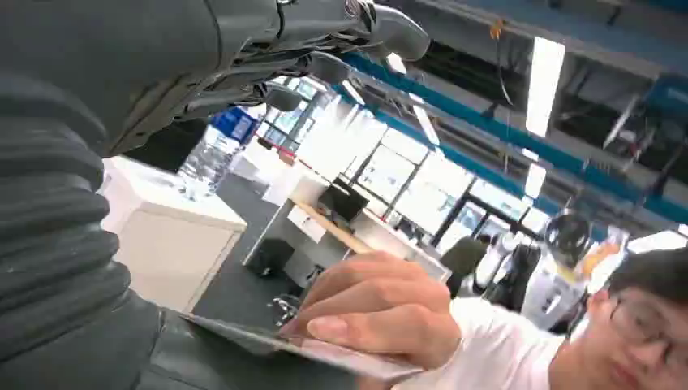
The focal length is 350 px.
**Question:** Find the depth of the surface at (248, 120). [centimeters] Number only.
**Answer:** 56.4

